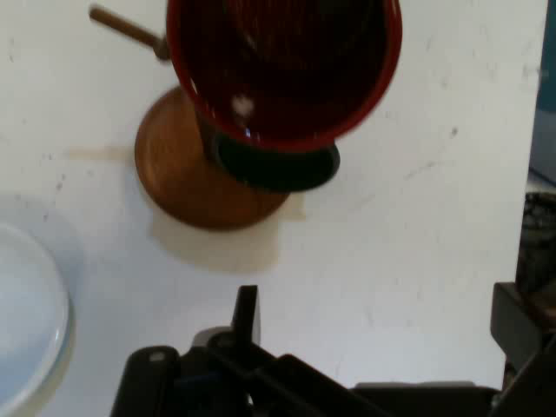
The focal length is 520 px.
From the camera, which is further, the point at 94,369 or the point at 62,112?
the point at 62,112

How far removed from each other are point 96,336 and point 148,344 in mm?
42

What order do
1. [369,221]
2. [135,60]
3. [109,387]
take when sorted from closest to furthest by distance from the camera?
[109,387], [369,221], [135,60]

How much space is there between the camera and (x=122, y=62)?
0.509 metres

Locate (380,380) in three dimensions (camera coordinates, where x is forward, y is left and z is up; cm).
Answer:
(40.5, -7.8, -13.3)

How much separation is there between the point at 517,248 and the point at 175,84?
13.37 inches

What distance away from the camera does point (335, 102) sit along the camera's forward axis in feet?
0.839

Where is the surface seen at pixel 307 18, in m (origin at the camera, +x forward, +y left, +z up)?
(0.273, -0.015, 0.098)

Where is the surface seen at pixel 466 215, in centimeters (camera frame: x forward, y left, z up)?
(45.3, -16.1, -0.7)

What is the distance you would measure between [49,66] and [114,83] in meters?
0.066

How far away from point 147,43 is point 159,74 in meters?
0.190

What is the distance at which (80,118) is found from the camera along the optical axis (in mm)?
488

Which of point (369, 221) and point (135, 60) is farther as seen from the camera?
point (135, 60)

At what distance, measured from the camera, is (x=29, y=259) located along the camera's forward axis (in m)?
0.412

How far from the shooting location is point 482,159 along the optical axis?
0.472 metres

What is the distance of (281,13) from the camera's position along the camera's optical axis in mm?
274

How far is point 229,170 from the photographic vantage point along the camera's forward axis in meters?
0.392

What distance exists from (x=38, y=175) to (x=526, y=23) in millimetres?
483

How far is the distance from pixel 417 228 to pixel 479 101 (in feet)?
0.462

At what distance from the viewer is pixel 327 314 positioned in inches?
16.62

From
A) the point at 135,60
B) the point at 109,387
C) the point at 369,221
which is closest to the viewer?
the point at 109,387

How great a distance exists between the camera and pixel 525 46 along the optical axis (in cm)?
51.1
